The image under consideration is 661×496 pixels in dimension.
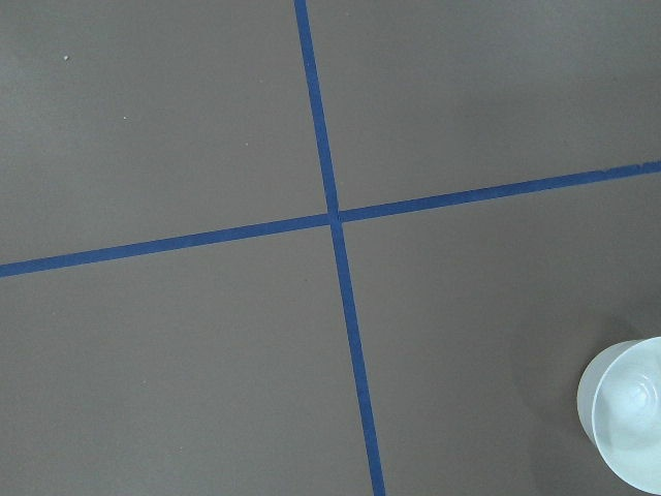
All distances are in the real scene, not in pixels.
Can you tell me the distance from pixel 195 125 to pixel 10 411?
27.8cm

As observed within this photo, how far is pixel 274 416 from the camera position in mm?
392

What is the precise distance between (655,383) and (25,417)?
20.24 inches

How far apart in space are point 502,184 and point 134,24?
33.5 centimetres

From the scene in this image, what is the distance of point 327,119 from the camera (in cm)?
40.1

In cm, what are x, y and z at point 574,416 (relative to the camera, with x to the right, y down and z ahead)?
(20.1, 13.7, 39.5)

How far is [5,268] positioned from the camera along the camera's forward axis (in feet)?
1.288

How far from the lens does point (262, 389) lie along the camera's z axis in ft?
1.288

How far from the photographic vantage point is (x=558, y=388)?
1.298 ft

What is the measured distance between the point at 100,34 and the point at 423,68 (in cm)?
27.2

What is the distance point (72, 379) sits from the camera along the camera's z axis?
0.391 meters

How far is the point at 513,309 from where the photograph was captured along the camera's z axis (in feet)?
1.304

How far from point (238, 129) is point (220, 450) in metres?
0.263

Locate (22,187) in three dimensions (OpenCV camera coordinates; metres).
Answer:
(-0.255, -0.052, 0.395)

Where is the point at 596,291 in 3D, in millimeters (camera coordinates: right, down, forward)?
(221, 34, 399)

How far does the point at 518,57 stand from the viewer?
405mm

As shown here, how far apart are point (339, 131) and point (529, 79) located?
0.546 ft

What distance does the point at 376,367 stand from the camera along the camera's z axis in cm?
39.4
